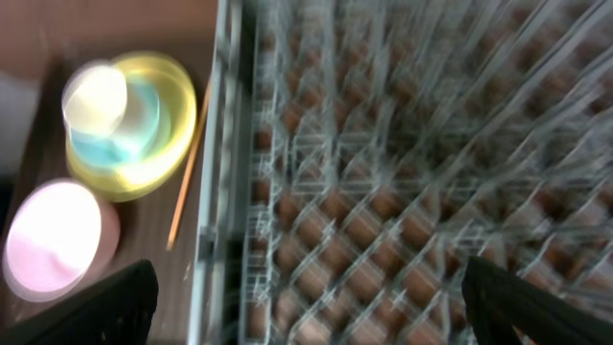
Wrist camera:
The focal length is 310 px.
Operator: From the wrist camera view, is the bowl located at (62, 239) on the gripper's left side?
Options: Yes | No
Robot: Yes
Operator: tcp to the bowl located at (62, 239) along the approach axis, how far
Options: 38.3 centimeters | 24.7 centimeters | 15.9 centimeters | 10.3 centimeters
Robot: 24.7 centimeters
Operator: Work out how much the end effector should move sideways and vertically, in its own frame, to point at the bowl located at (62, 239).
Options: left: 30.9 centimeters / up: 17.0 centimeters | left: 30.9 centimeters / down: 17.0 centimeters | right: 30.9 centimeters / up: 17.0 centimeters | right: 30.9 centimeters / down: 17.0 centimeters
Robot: left: 30.9 centimeters / down: 17.0 centimeters
